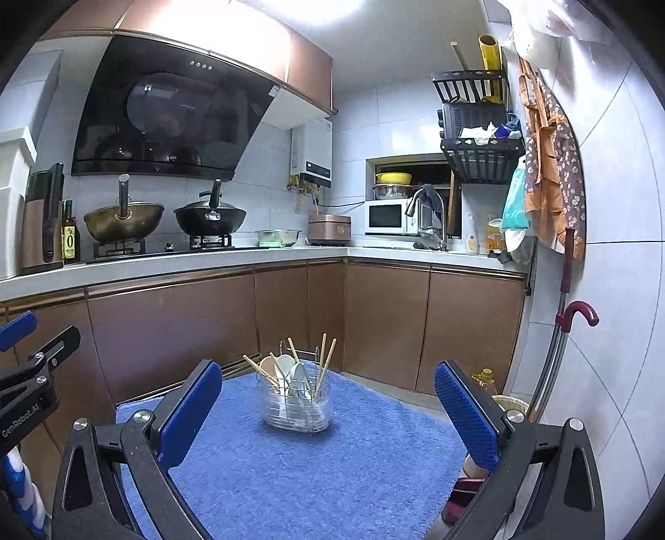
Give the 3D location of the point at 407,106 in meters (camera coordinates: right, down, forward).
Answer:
(0.590, -1.370, 1.498)

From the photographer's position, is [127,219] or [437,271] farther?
[437,271]

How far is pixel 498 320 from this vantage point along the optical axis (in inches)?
36.66

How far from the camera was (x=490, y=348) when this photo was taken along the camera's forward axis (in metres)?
0.964

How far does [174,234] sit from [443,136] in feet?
4.719

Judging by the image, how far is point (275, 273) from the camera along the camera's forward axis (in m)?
0.945

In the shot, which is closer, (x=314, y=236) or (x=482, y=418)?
(x=482, y=418)

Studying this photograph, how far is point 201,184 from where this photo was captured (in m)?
1.158

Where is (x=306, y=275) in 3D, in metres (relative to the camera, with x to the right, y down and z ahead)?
(-0.094, -0.060, 1.103)

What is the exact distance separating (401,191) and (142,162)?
1635 millimetres

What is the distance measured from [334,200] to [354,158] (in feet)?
1.247

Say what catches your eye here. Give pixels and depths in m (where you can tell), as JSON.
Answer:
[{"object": "black wok", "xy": [210, 219], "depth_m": 0.883}, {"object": "steel bowl", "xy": [277, 237], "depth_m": 1.359}, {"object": "brass-coloured wok", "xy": [123, 219], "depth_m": 0.576}, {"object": "rice cooker", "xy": [330, 229], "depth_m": 1.664}, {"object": "white microwave", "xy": [388, 216], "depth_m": 1.711}, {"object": "clear utensil holder", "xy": [295, 401]}]

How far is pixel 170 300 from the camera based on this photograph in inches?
24.11

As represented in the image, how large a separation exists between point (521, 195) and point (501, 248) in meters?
0.679

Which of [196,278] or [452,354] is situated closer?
[196,278]

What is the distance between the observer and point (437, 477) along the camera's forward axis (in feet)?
1.060

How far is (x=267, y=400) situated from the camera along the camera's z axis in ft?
1.503

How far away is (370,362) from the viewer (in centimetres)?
135.2
